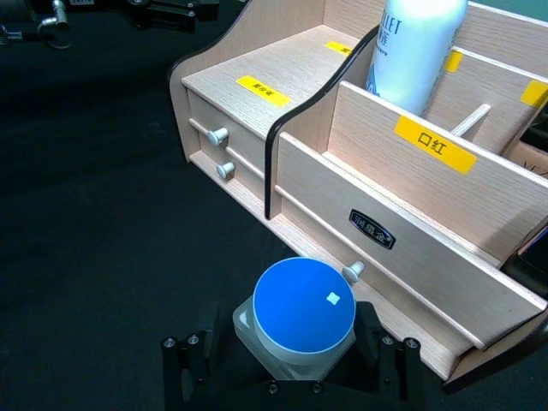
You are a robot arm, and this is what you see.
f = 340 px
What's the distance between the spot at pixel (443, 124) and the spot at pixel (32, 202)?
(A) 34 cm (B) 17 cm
A

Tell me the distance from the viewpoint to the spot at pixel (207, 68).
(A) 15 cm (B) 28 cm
B

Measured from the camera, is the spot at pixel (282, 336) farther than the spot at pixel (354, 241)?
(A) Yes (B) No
B

